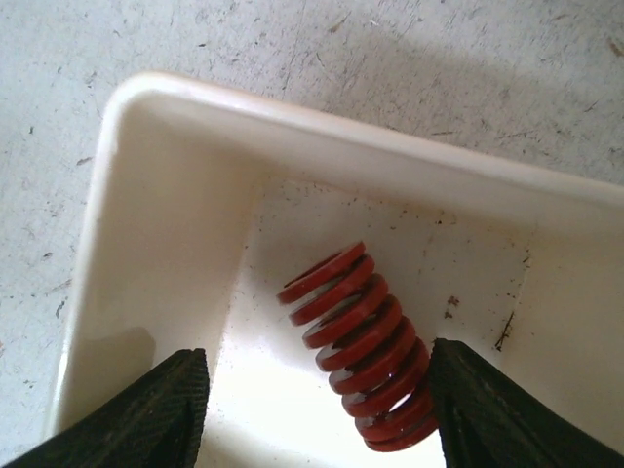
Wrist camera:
Q1. Find the left/right offset of the red coil spring relative to the tips of the gripper.
A1. Right 0.016 meters.

Q2. Which way and how far, on each of its three axes, should the hand travel to reach the white rectangular plastic tray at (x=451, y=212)?
A2. Right 0.044 meters, then up 0.024 meters, then forward 0.041 meters.

Q3. camera to the red coil spring distance pls
A3. 0.098 meters.

